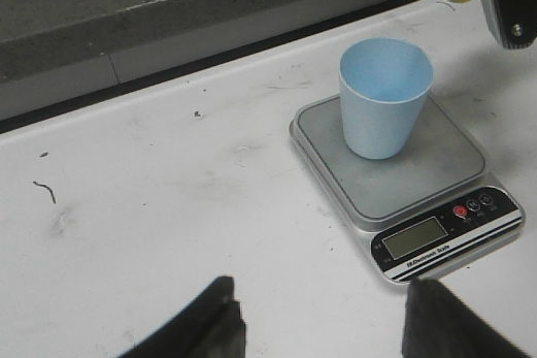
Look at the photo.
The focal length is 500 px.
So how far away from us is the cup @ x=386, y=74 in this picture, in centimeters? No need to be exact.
Approximately 43 centimeters.
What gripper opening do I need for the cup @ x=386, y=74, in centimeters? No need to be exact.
Close to 7 centimeters.
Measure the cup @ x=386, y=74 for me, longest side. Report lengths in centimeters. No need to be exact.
Best guess, 10 centimeters.
